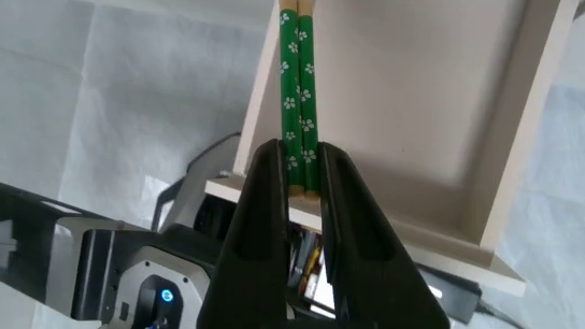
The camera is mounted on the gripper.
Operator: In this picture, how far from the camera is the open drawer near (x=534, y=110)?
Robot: Estimated at 43.9 cm.
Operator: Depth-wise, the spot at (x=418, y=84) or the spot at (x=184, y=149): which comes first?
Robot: That would be the spot at (x=418, y=84).
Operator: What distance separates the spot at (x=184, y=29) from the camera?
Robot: Depth: 110.1 cm.
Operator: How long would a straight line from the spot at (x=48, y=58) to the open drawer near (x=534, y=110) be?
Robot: Around 126.0 cm.
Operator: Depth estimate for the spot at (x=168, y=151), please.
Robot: Close to 115.3 cm.
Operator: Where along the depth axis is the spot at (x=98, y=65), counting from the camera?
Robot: Around 119.1 cm.
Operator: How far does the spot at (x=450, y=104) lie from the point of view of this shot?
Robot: Roughly 57.5 cm.
